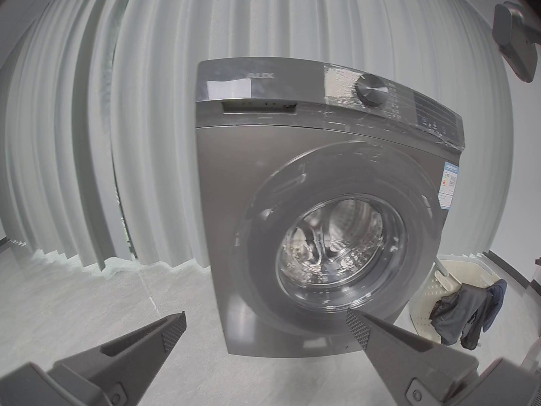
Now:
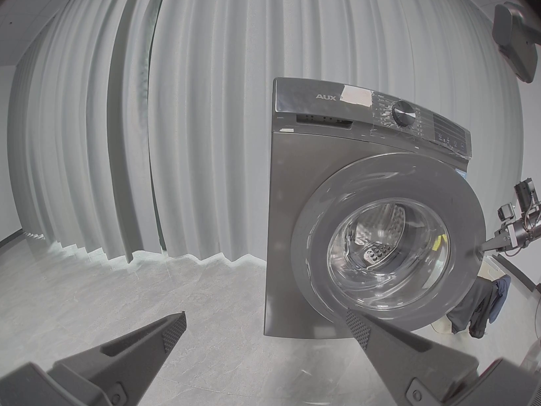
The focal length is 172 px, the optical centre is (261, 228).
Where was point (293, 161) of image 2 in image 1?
[223, 161]
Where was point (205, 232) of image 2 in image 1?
[174, 239]
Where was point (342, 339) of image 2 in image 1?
[316, 357]
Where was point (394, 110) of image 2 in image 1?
[358, 86]
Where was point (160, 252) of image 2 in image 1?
[132, 260]
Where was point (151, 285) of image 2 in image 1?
[120, 296]
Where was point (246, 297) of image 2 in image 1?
[215, 309]
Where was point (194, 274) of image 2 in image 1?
[164, 283]
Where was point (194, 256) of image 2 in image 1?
[166, 263]
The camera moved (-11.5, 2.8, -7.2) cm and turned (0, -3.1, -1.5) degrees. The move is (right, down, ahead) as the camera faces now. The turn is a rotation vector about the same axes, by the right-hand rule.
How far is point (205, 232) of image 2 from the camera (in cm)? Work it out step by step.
In image 1: (174, 239)
Lens distortion: too large to triangulate
Depth by eye ≈ 105.8 cm
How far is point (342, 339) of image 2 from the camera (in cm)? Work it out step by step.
In image 1: (316, 357)
Lens distortion: too large to triangulate
Depth by eye ≈ 60.1 cm
